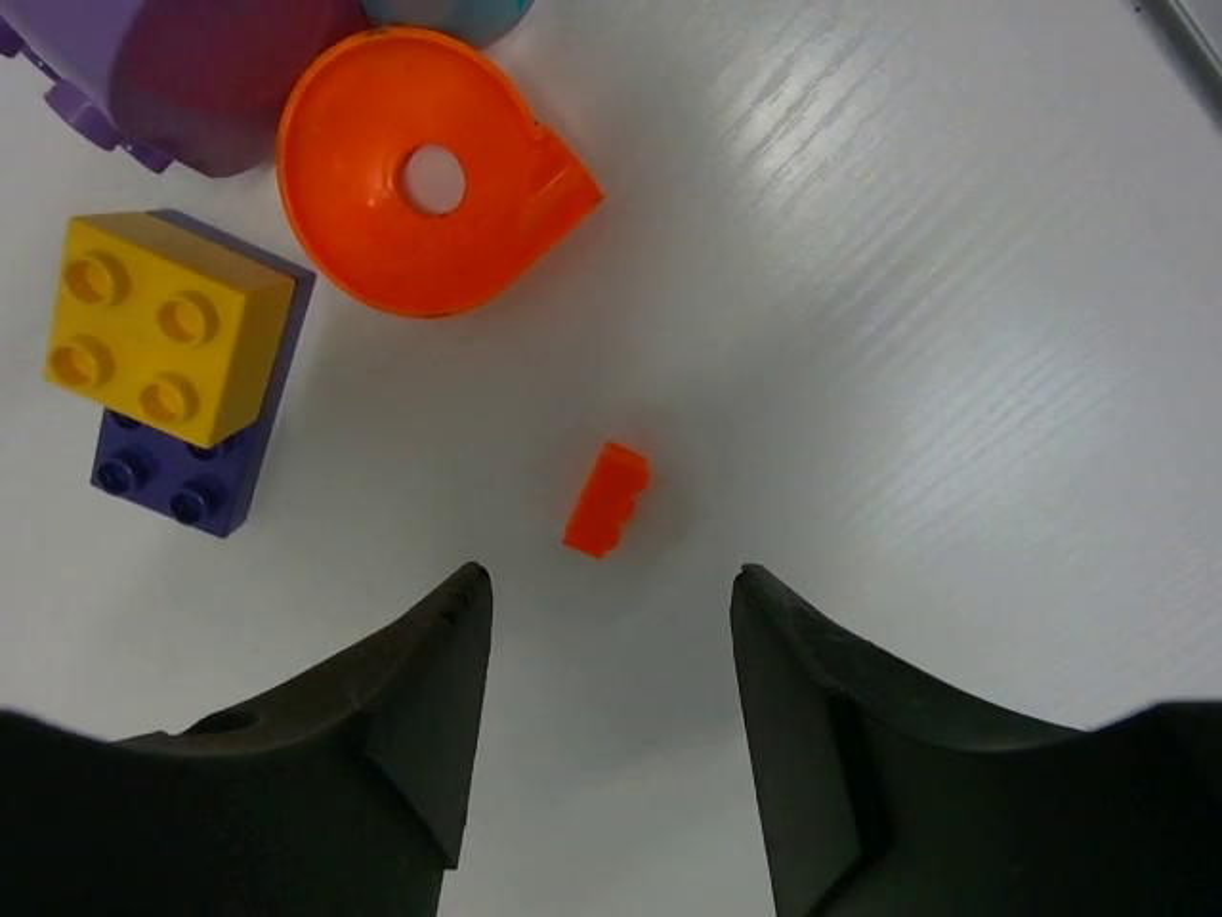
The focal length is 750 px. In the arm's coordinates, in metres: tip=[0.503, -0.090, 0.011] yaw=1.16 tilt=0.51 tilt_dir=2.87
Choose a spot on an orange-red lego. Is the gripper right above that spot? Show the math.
Orange-red lego: pixel (608, 499)
Where the gripper would land: (617, 541)
Gap right in the image ≈ -0.002 m
Gap up in the image ≈ 0.010 m
Image right, in the arm's axes = (cos(yaw), sin(yaw)) = (cos(1.16), sin(1.16)) = (0.399, 0.917)
Image up, in the arm's axes = (-sin(yaw), cos(yaw)) = (-0.917, 0.399)
Move = gap right · image right + gap up · image up = -0.002 · (0.399, 0.917) + 0.010 · (-0.917, 0.399) = (-0.010, 0.002) m
New position = tip + move = (0.503, -0.090) + (-0.010, 0.002) = (0.493, -0.088) m
Length of the move = √((-0.010)² + 0.002²) = 0.010 m
Lined up (within 0.02 m)? 0.010 < 0.02, so yes
